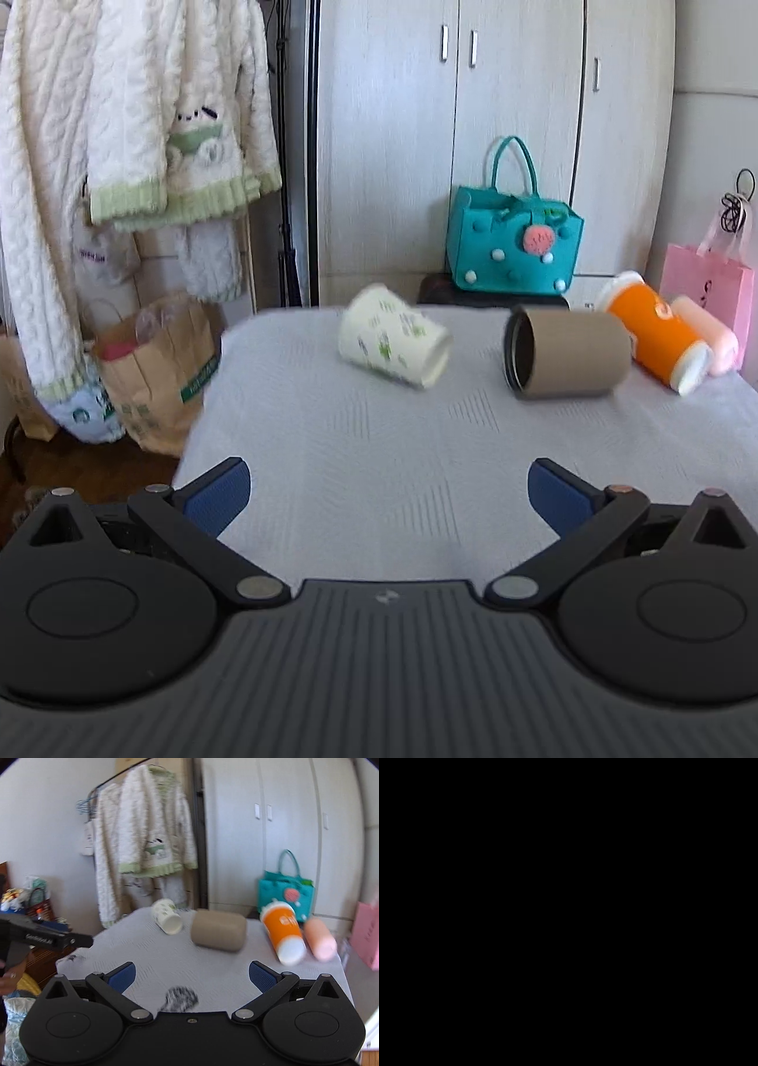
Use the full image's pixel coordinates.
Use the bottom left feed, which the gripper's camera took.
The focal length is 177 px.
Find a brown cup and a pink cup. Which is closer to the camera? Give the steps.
Brown cup: pixel (219, 930), depth: about 32.8 cm
Pink cup: pixel (320, 939), depth: about 28.4 cm
Depths: 28.4 < 32.8
Closer to the camera: pink cup
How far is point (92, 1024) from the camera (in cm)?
4.6
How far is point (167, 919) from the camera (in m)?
0.404
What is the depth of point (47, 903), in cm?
87.8
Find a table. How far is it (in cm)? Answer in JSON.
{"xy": [213, 971], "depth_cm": 30.0}
